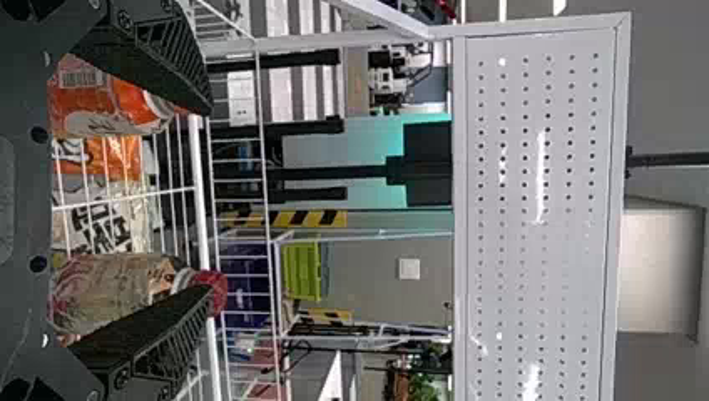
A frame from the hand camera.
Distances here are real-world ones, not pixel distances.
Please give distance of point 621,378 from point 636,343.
26 centimetres

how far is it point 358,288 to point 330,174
105 centimetres

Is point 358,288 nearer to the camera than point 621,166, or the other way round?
point 621,166

